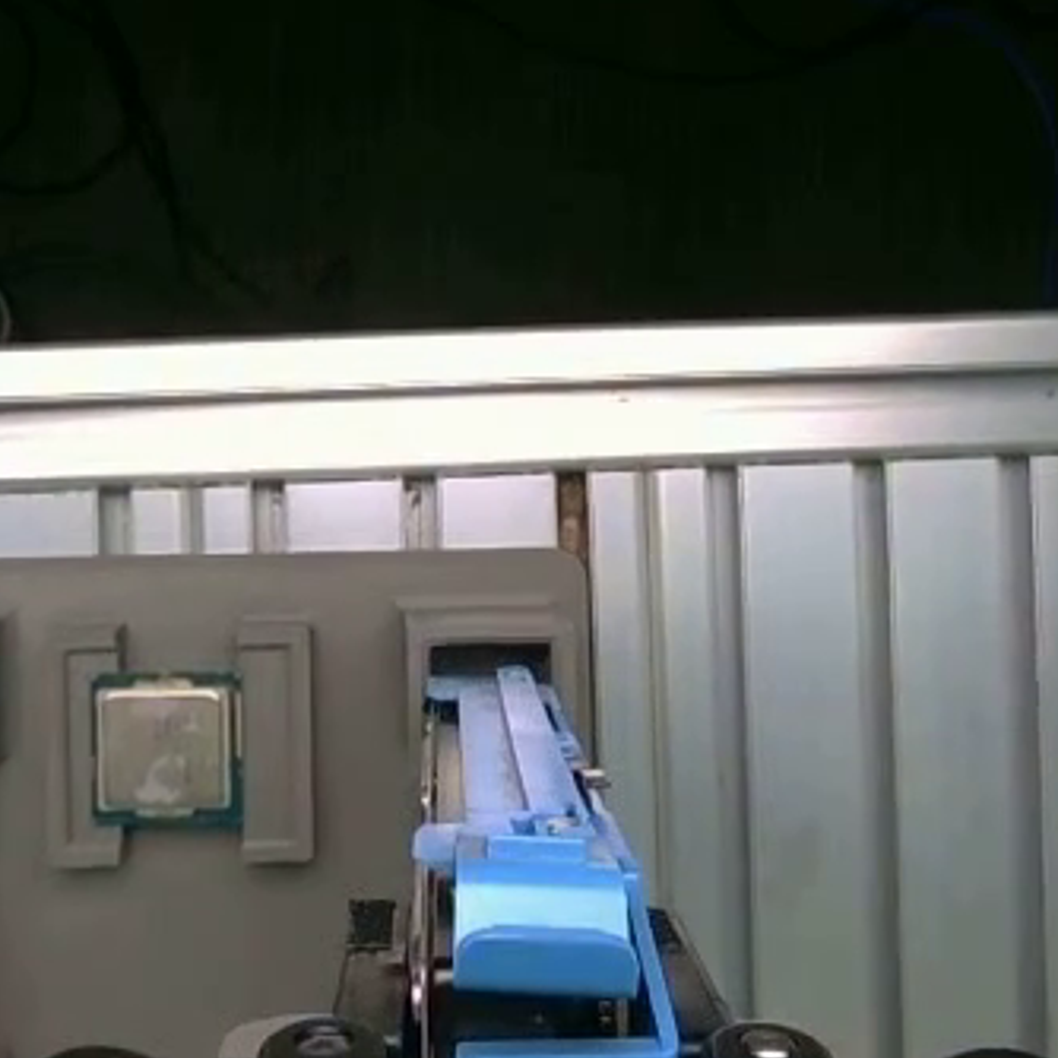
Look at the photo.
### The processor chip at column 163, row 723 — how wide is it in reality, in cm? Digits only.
3.4

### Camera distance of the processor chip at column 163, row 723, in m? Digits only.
0.307

